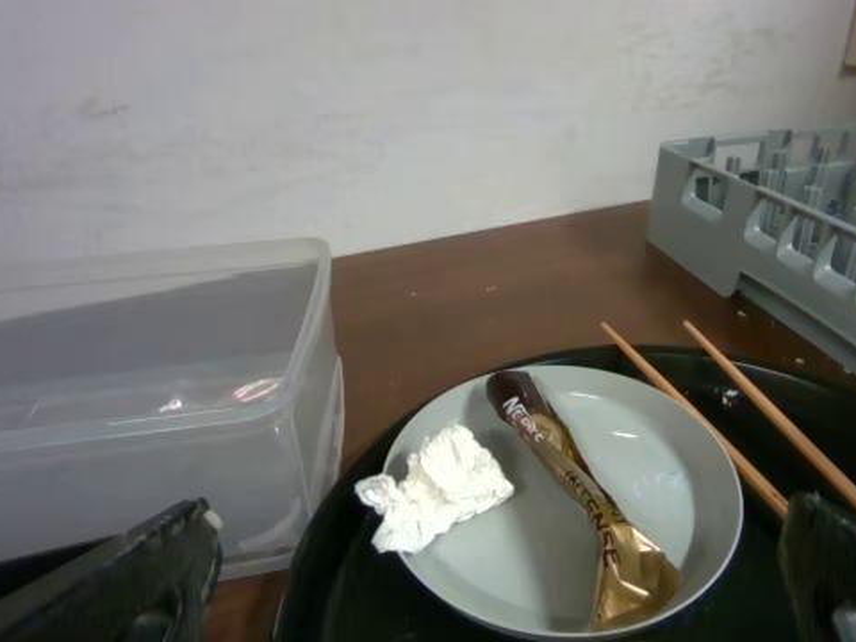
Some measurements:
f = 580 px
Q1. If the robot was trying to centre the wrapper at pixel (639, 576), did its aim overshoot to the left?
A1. yes

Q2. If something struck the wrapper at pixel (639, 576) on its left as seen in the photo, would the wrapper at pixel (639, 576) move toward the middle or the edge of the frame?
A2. the edge

